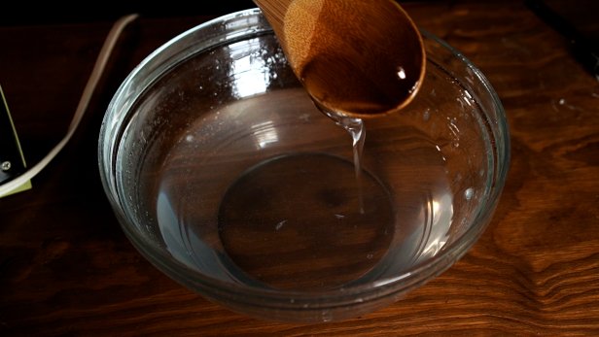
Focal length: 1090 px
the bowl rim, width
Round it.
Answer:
About 0.18 meters
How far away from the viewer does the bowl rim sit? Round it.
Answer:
About 0.52 meters
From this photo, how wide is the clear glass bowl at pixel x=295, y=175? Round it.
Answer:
About 0.24 meters
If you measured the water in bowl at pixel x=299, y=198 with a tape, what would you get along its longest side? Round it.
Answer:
About 0.18 meters
